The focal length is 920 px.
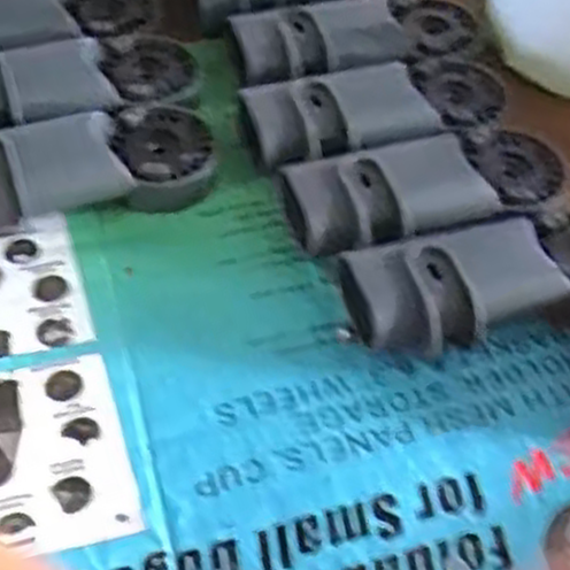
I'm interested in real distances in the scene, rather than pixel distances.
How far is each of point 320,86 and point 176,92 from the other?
0.087 m

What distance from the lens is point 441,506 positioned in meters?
0.416

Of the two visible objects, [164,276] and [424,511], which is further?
[164,276]

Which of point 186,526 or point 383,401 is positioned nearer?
point 186,526

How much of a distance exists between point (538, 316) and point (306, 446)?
144mm

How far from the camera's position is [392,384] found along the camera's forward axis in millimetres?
455

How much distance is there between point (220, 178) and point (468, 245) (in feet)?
0.492

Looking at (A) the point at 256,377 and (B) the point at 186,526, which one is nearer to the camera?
(B) the point at 186,526

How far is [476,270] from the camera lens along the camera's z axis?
0.462m

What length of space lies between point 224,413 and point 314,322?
7.2cm

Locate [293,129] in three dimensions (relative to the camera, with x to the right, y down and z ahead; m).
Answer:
(0.005, -0.088, 0.527)

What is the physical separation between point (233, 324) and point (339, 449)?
0.090m

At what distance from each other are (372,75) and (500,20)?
120mm

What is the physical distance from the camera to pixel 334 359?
0.460 metres

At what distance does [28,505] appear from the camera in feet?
1.307

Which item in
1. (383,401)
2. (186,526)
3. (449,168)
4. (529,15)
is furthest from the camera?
(529,15)

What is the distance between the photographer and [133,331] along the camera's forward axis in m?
0.468

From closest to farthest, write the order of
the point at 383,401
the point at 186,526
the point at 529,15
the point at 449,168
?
1. the point at 186,526
2. the point at 383,401
3. the point at 449,168
4. the point at 529,15

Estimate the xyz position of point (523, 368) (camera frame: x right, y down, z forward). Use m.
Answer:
(0.120, 0.042, 0.466)

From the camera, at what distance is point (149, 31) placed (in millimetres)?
593

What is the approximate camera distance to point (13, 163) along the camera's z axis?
1.610 ft

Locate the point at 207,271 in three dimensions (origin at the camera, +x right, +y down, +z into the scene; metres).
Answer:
(-0.042, -0.007, 0.495)

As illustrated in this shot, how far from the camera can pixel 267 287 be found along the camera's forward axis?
0.492 meters
